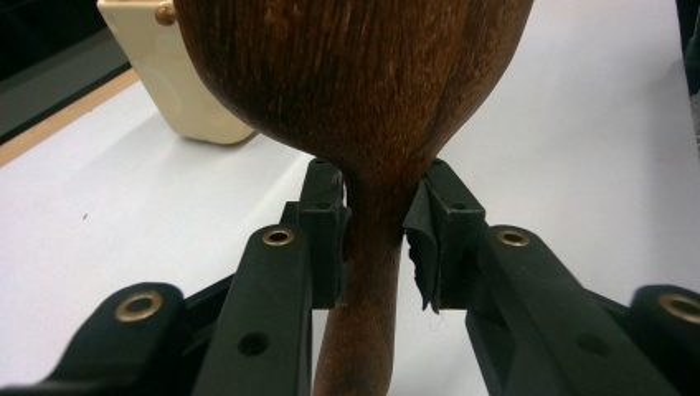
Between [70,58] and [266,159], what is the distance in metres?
1.53

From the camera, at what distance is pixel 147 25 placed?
0.22m

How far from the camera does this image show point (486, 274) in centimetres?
7.1

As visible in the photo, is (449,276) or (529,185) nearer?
(449,276)

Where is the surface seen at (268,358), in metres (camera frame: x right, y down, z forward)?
(-0.011, 0.022, 0.047)

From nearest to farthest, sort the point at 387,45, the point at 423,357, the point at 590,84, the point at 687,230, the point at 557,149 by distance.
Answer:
the point at 387,45 < the point at 423,357 < the point at 687,230 < the point at 557,149 < the point at 590,84

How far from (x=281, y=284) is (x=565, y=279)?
0.05 meters

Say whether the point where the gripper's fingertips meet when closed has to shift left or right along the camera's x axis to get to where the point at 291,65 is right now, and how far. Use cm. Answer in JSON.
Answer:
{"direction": "left", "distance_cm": 2.1}

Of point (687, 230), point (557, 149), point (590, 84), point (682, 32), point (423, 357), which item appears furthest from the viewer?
point (682, 32)

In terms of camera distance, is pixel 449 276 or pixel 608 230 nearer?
pixel 449 276

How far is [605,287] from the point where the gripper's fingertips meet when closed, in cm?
12.5

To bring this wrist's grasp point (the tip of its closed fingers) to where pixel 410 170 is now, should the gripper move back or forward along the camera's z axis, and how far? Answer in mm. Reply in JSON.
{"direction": "back", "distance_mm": 29}

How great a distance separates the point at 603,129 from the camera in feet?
0.79

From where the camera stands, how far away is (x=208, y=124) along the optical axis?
26.8 centimetres

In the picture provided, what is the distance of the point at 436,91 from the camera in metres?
0.07

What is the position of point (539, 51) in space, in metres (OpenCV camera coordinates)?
(0.173, -0.132, 0.322)

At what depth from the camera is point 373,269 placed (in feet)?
0.29

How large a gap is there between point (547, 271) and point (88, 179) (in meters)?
0.33

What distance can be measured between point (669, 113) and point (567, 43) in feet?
0.39

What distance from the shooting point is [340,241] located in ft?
0.27

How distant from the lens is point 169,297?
62mm

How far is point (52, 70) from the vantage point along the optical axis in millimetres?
1305

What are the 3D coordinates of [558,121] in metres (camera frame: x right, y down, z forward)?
(0.149, -0.054, 0.252)

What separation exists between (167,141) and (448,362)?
27.9cm

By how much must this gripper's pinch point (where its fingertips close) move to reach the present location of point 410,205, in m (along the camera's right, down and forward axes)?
(0.005, -0.005, -0.023)

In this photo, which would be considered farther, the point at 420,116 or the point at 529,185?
the point at 529,185
